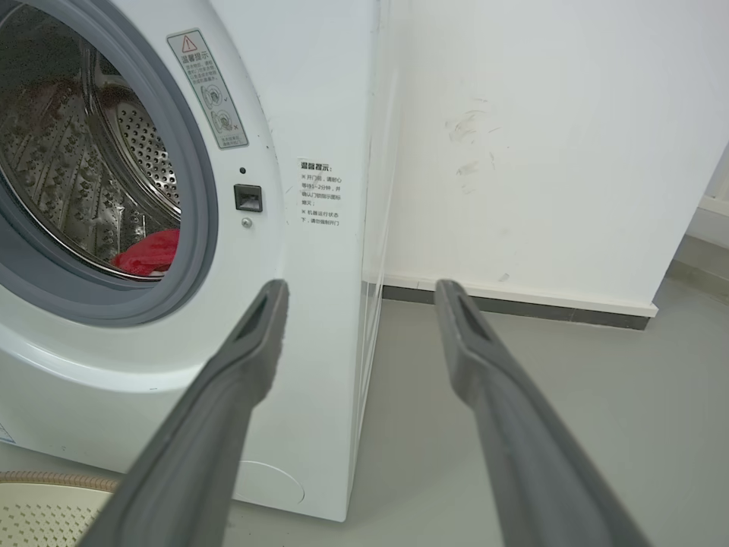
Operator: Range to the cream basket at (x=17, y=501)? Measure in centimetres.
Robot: 42.0 cm
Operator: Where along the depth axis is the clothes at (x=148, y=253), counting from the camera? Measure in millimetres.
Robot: 540 mm
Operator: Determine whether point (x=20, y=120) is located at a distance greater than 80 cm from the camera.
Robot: Nope
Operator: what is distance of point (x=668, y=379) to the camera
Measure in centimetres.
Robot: 83.0 cm
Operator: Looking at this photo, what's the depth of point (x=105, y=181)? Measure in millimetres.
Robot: 693 mm
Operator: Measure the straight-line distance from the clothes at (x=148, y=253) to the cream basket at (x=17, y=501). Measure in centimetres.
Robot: 34.5 cm
